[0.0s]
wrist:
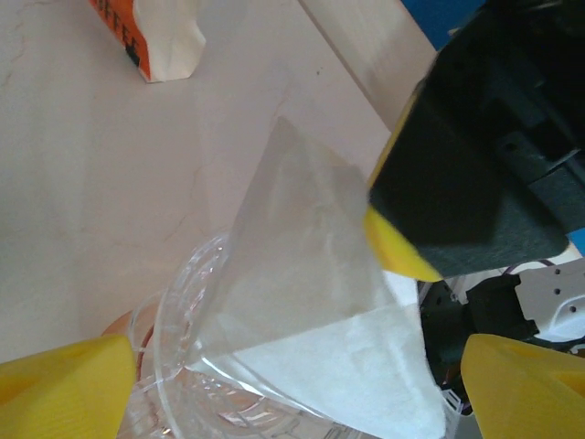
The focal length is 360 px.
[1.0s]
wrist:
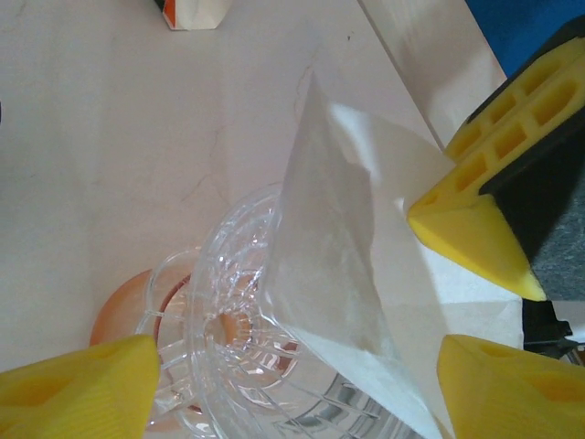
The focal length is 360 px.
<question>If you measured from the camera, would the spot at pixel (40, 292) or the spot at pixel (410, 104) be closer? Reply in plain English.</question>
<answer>The spot at pixel (40, 292) is closer.</answer>
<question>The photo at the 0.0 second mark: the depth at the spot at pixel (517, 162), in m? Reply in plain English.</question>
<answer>About 0.089 meters.</answer>
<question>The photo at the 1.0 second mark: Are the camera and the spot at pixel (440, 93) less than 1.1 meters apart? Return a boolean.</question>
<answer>True</answer>
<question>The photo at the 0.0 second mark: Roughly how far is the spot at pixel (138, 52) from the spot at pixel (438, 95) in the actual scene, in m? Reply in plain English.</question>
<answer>About 0.347 meters, straight-line.</answer>
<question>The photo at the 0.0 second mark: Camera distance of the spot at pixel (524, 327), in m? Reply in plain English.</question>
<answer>0.338 meters.</answer>
